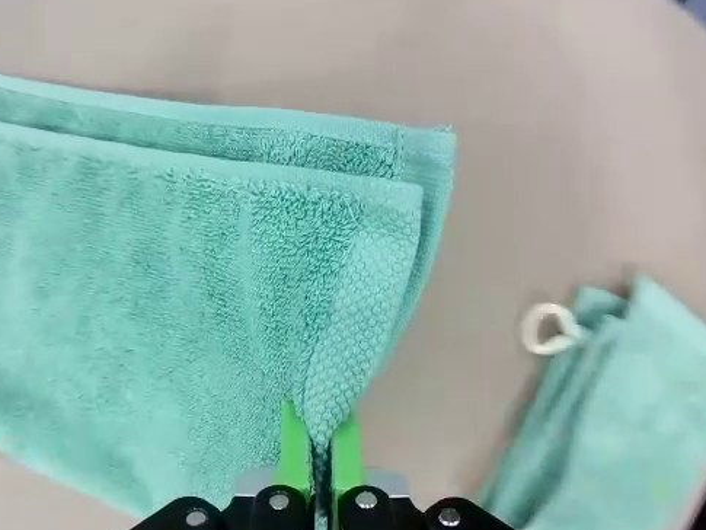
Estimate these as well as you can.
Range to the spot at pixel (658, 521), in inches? about 12.1 inches
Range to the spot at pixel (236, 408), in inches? about 8.1 inches
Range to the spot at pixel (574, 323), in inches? about 11.2 inches
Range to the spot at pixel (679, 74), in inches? about 10.9 inches
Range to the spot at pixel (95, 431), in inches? about 8.0 inches
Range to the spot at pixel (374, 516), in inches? about 3.6 inches
